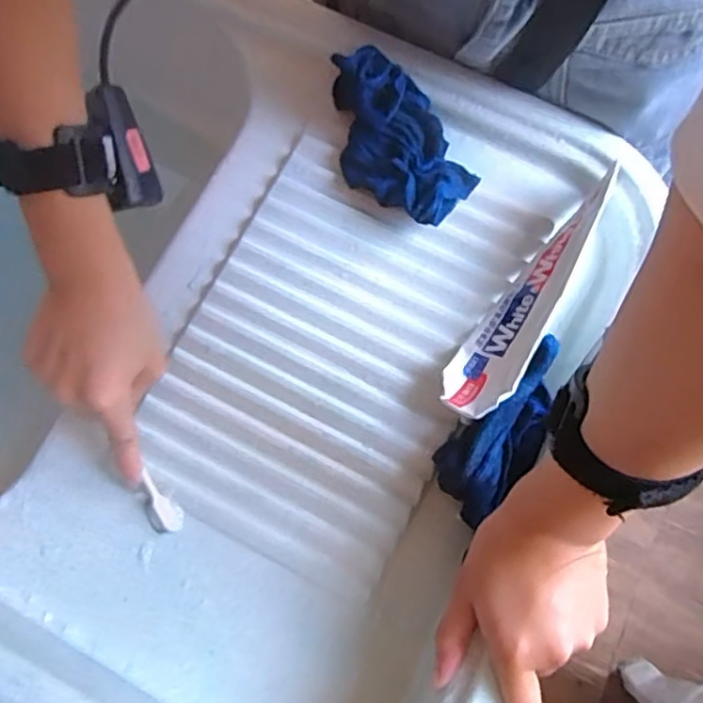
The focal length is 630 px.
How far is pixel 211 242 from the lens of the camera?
0.475m

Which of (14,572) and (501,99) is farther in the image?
(501,99)

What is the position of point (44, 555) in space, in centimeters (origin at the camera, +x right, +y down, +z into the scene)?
(-20.4, 13.6, 41.3)

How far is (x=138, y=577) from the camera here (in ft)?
1.344

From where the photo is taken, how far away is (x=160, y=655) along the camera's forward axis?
38.9 centimetres

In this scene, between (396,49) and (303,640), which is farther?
(396,49)

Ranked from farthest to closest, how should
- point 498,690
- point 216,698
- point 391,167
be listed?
1. point 391,167
2. point 216,698
3. point 498,690

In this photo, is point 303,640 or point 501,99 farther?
point 501,99

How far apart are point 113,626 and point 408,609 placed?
19.0cm

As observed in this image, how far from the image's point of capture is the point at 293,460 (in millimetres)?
424

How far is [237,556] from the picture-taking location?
0.413 metres

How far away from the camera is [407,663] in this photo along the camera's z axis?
1.266ft

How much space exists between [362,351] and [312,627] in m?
0.185

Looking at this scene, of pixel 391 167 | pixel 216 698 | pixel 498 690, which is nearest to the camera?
pixel 498 690

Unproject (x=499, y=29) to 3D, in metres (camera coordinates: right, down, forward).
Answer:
(0.088, -0.191, 0.390)

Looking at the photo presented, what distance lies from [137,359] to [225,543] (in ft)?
0.443

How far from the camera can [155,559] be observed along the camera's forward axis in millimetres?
413

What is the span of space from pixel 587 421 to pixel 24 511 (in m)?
0.370

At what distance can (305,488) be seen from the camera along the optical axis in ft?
1.374

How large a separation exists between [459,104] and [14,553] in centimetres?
44.3

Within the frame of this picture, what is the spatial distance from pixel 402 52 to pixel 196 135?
0.269 meters

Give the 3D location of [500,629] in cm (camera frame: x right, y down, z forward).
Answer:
(7.5, 14.1, 31.3)

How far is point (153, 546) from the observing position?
41.6cm
